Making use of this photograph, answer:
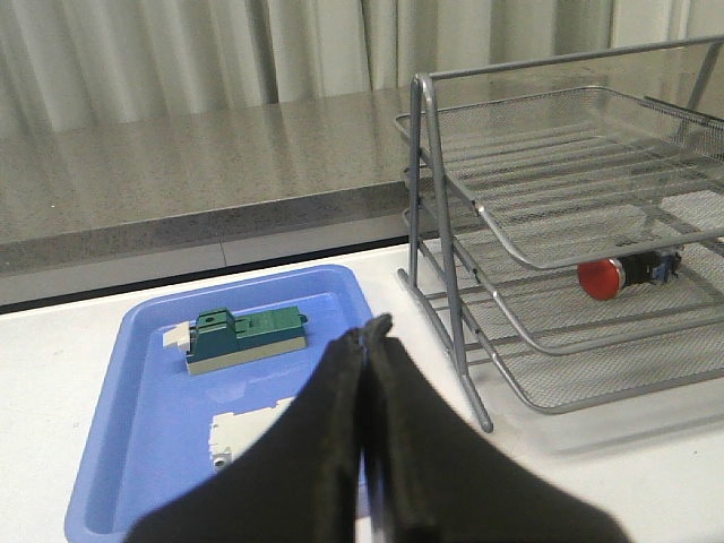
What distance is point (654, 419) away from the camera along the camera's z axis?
44.5cm

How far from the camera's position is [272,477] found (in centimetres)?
6.7

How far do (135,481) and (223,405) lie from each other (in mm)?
96

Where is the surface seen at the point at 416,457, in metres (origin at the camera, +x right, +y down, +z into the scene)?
(0.007, 0.027, 0.070)

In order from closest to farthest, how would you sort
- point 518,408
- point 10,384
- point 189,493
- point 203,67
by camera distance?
point 189,493, point 518,408, point 10,384, point 203,67

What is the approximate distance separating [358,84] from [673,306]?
0.89 metres

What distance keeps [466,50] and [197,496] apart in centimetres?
134.3

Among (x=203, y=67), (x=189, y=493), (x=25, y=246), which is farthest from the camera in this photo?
(x=203, y=67)

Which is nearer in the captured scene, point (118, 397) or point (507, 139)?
point (118, 397)

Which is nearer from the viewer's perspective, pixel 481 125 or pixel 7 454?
pixel 7 454

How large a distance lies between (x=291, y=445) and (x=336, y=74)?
1.24 metres

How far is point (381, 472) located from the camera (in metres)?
0.09

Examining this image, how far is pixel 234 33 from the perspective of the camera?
1168 millimetres

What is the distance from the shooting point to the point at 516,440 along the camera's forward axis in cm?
44.9

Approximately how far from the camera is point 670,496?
0.39 meters

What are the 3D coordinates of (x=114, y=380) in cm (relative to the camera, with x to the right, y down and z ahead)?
(-23.1, 12.5, 52.2)

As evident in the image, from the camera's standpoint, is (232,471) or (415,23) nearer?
(232,471)

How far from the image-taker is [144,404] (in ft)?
1.73

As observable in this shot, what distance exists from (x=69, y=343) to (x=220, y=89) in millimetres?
758

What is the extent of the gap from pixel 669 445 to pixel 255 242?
519 mm

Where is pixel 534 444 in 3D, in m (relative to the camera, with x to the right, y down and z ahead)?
(0.137, 0.157, 0.444)

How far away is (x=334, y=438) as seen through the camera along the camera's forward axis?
0.08 m

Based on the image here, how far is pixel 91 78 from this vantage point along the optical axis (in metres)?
1.18
